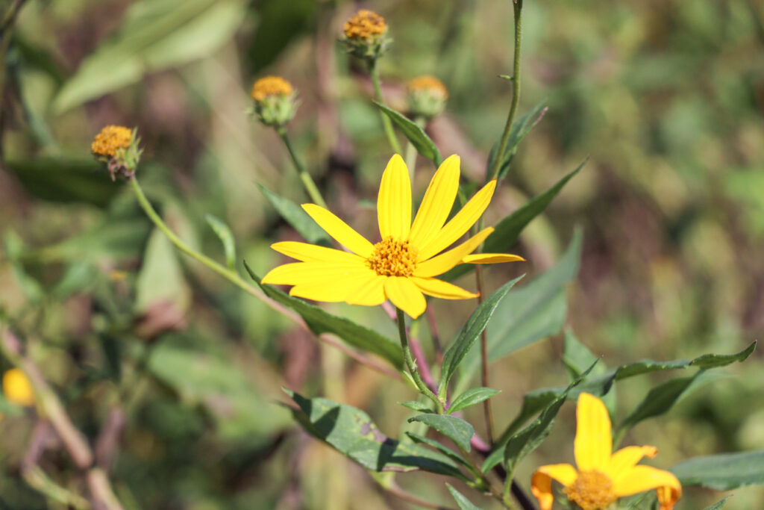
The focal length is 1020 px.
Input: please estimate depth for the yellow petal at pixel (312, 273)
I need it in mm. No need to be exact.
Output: 285 mm.
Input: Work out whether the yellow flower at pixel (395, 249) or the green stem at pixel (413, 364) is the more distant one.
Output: I think the yellow flower.
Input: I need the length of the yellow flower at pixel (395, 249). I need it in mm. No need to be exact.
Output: I'd say 70 mm.
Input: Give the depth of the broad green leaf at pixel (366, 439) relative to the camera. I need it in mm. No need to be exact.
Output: Roughly 294 mm.
